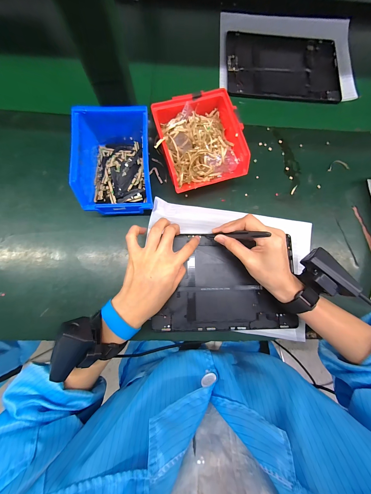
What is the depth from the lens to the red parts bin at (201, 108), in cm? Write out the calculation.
Edge pixels: (190, 93), (215, 183)
Physical size across the view ≈ 15.4 cm
Size in the image = sqrt((215 - 190)^2 + (183 - 93)^2) = 93 px
Focal length ≈ 190 px
Depth = focal length * physical size / size in the image = 190 * 15.4 / 93 = 31.5 cm
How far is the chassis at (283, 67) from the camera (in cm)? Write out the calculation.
Edge pixels: (226, 63), (338, 72)
Physical size across the view ≈ 23.6 cm
Size in the image = sqrt((338 - 226)^2 + (72 - 63)^2) = 112 px
Depth = focal length * physical size / size in the image = 190 * 23.6 / 112 = 40.0 cm
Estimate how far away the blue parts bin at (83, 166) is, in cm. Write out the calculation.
Edge pixels: (111, 107), (111, 215)
Physical size across the view ≈ 17.2 cm
Size in the image = 215 - 107 = 108 px
Depth = focal length * physical size / size in the image = 190 * 17.2 / 108 = 30.3 cm
